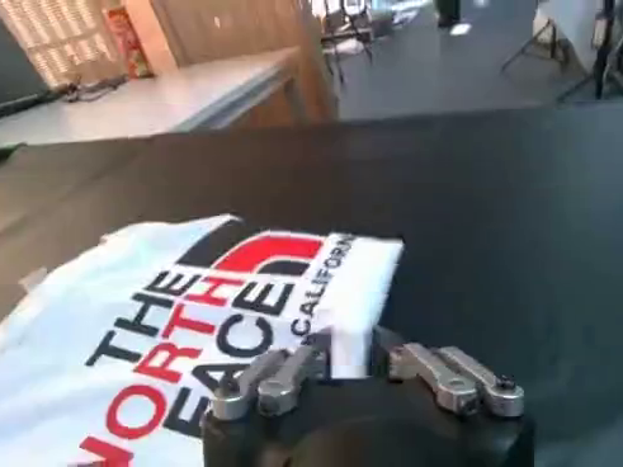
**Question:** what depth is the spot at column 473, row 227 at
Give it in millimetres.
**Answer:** Depth: 303 mm.

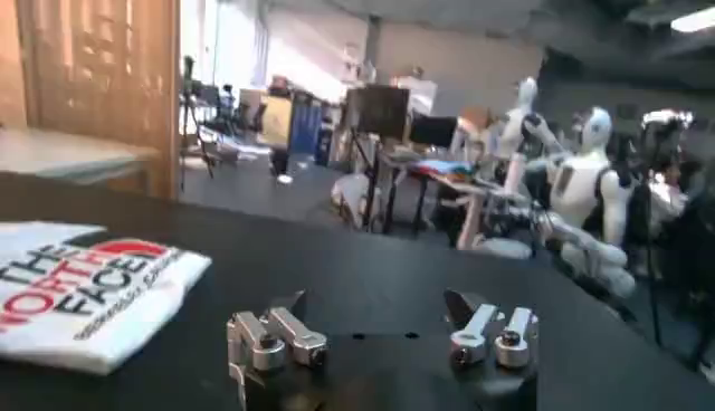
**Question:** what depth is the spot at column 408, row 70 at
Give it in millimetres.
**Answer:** Depth: 5564 mm.

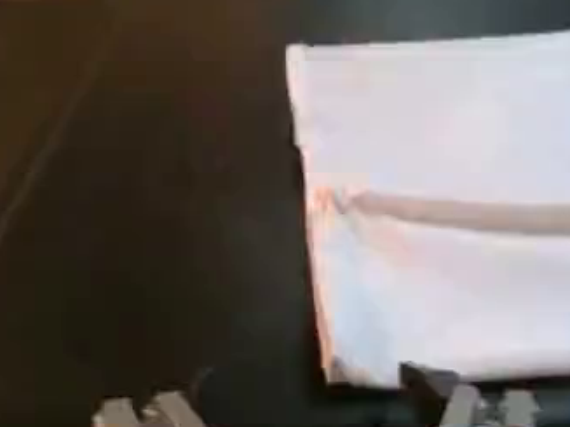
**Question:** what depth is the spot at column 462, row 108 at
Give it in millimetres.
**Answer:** Depth: 432 mm.

